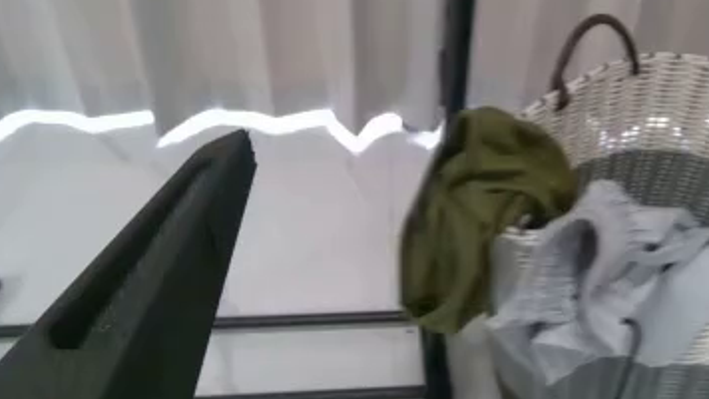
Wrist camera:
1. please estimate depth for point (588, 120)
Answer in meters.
0.76 meters
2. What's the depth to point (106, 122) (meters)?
1.50 meters
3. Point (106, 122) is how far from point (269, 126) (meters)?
0.35 meters
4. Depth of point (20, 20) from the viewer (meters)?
1.39 meters
